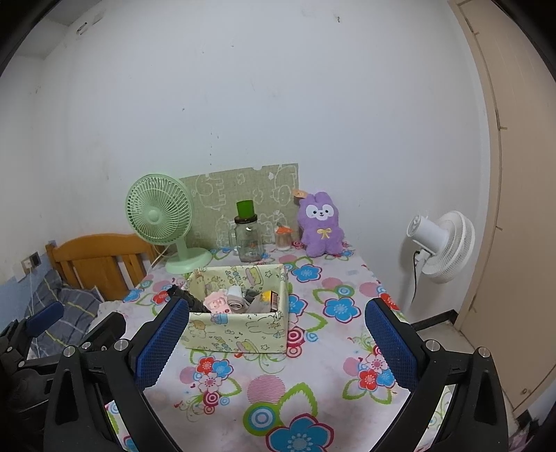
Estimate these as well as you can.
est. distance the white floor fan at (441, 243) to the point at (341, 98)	63.2 centimetres
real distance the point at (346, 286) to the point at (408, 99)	76.8 centimetres
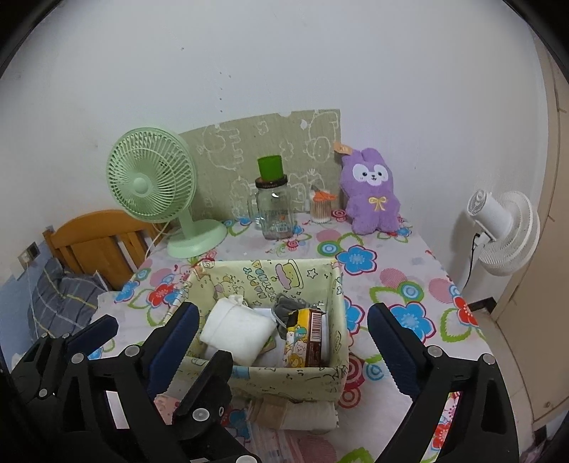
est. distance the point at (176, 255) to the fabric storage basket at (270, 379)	43.9 centimetres
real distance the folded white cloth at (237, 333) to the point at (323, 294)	12.9 centimetres
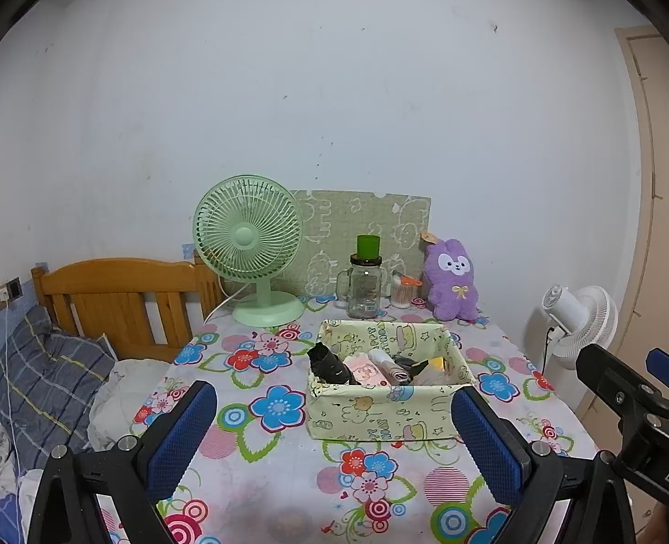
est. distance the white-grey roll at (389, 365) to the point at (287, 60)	75.3 centimetres
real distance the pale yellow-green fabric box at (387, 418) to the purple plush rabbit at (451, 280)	45.0 centimetres
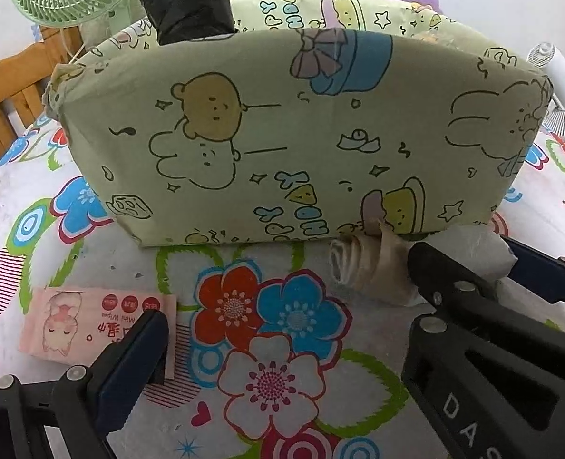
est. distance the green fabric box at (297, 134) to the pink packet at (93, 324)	11.8 centimetres
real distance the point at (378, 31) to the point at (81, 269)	25.7 centimetres
